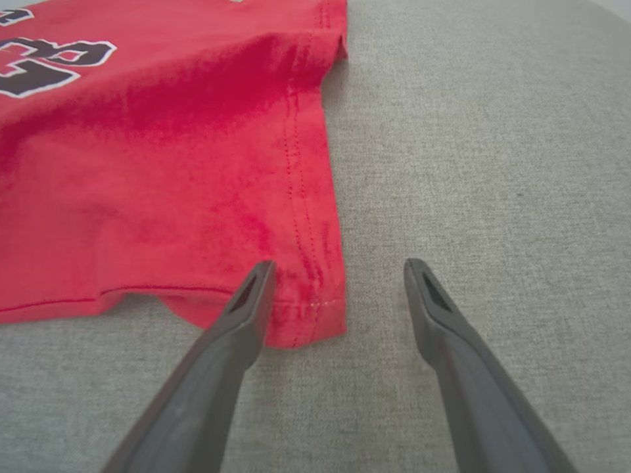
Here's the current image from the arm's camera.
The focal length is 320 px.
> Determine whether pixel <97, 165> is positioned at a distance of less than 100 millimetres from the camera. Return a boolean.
False
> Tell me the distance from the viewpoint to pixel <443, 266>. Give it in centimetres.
12 centimetres.
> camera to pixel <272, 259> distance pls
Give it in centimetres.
12 centimetres.
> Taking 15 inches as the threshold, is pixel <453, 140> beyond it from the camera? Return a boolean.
False
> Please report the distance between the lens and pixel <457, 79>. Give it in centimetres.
19 centimetres.
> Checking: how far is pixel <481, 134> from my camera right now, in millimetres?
158 millimetres.
